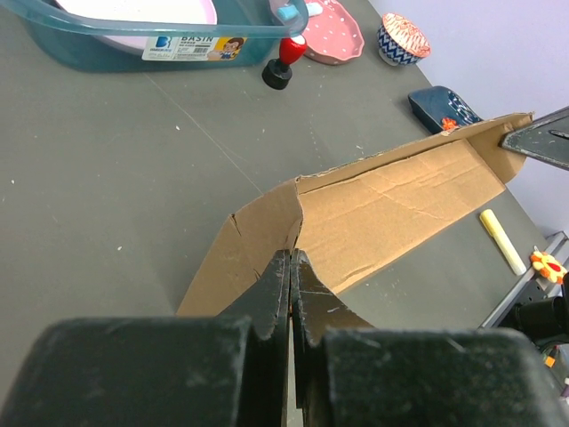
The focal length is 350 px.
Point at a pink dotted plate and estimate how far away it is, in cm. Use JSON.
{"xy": [332, 35], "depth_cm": 63.2}
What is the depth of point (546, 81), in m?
0.633
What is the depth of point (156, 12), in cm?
44.3
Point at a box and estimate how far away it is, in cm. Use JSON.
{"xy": [362, 213], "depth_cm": 21.8}
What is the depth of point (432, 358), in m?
0.032
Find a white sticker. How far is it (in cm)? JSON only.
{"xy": [163, 48], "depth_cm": 38.2}
